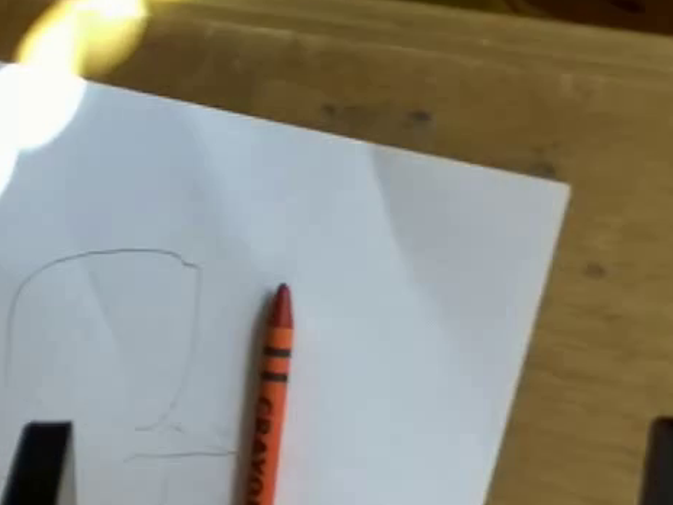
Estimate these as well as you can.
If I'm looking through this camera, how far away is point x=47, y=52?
11.8 inches

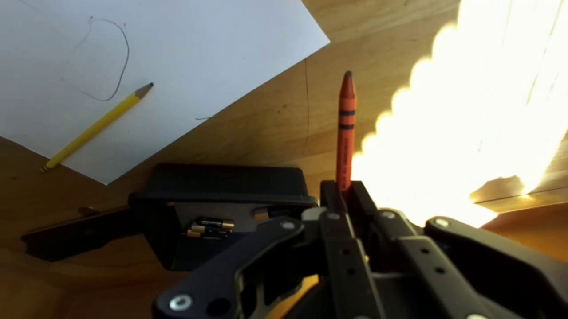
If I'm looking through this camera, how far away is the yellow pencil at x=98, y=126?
11.1 inches

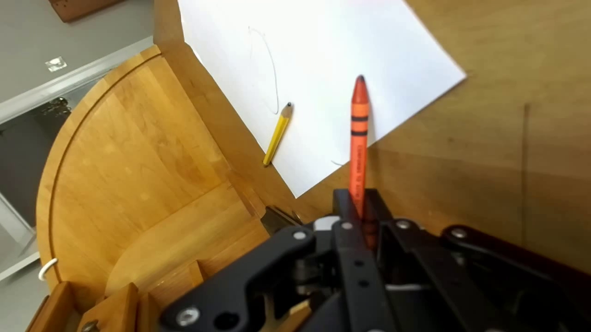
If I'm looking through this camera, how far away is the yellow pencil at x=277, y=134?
11.0 inches

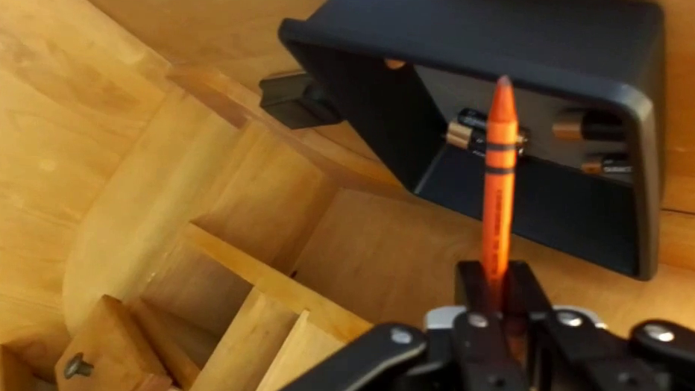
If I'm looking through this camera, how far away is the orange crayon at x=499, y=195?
5.7 inches

